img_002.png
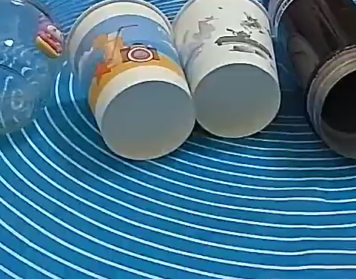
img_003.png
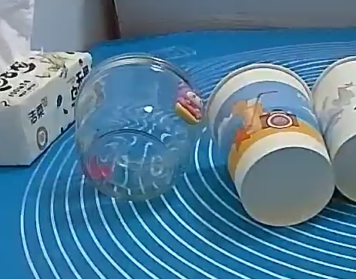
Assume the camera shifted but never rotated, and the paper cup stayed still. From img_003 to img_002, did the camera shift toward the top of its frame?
No.
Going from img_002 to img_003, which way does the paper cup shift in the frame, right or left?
Right.
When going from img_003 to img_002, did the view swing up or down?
Down.
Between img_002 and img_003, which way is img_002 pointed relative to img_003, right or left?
Right.
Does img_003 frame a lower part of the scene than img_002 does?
No.
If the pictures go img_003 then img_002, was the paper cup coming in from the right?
Yes.
